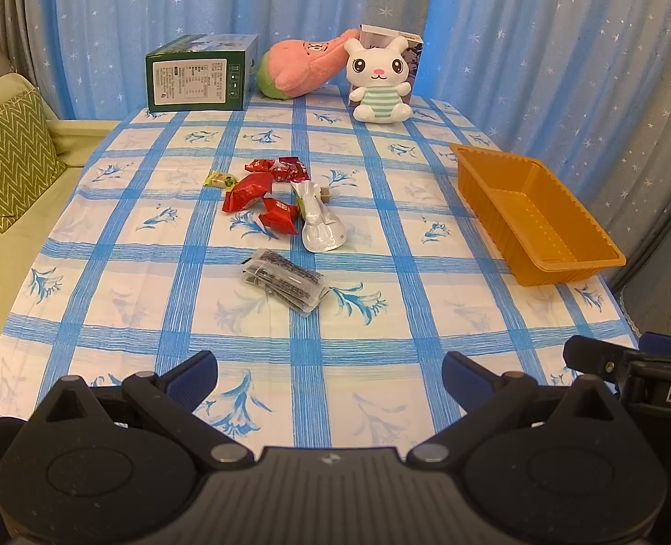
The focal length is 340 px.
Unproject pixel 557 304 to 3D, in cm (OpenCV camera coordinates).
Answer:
(29.8, 4.3, 39.5)

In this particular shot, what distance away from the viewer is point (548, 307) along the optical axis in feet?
1.275

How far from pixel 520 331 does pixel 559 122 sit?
2.974ft

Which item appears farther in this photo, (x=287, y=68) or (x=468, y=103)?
(x=468, y=103)

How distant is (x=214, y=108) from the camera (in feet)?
2.024

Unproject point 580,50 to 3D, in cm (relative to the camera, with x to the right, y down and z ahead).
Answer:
(71.7, -64.3, 65.3)

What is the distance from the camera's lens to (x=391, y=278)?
0.384 metres

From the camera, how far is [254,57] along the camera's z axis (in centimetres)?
67.8

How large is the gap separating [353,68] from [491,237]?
427 millimetres

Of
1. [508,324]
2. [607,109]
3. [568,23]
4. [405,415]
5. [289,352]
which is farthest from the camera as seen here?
[607,109]

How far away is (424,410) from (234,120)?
58.6 cm

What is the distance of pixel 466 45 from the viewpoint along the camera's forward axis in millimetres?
775

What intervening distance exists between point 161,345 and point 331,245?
0.215m

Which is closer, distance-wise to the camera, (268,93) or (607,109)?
(268,93)

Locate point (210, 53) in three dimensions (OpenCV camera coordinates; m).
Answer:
(-0.238, -0.418, 0.533)

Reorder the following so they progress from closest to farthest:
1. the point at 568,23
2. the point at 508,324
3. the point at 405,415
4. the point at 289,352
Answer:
the point at 405,415
the point at 289,352
the point at 508,324
the point at 568,23

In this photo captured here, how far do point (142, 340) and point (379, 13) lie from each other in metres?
0.894

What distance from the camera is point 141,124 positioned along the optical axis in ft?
1.814

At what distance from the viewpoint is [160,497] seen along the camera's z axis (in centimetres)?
4.4

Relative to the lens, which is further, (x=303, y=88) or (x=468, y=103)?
(x=468, y=103)

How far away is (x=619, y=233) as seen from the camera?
3.404 feet

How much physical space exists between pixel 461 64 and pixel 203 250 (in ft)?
2.931

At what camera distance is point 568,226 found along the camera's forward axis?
1.592ft
